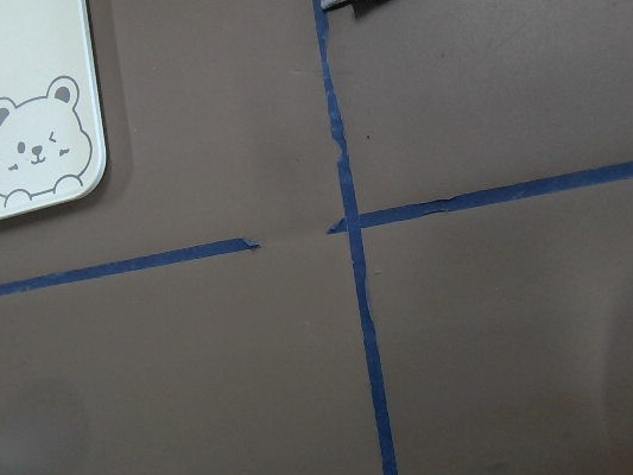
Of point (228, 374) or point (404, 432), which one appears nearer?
point (404, 432)

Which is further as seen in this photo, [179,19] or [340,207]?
[179,19]

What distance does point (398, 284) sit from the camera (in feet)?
1.227

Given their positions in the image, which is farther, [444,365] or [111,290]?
[111,290]

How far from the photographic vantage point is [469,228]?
359 mm

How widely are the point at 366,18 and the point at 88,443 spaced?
1.305 ft

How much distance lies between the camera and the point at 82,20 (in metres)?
0.465

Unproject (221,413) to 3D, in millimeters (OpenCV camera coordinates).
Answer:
(-71, 132, 417)

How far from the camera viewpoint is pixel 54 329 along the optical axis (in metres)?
0.472

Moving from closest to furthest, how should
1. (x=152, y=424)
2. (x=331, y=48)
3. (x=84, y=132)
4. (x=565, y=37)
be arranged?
(x=565, y=37)
(x=331, y=48)
(x=152, y=424)
(x=84, y=132)

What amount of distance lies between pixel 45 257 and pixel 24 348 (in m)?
0.081

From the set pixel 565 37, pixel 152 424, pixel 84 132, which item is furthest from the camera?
pixel 84 132

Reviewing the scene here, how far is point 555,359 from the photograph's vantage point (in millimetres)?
339

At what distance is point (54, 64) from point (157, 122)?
0.120m

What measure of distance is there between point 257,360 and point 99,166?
0.661ft

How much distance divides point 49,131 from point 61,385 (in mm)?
216

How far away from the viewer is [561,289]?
1.113ft

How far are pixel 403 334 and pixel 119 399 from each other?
23.8 centimetres

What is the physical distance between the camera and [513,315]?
13.72 inches

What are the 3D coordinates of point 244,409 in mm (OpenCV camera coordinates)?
(-53, 127, 410)

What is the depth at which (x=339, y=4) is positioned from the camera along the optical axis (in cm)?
39.5

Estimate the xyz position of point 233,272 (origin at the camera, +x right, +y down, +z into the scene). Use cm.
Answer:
(-6.3, 2.6, 41.7)

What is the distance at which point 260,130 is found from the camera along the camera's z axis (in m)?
0.413
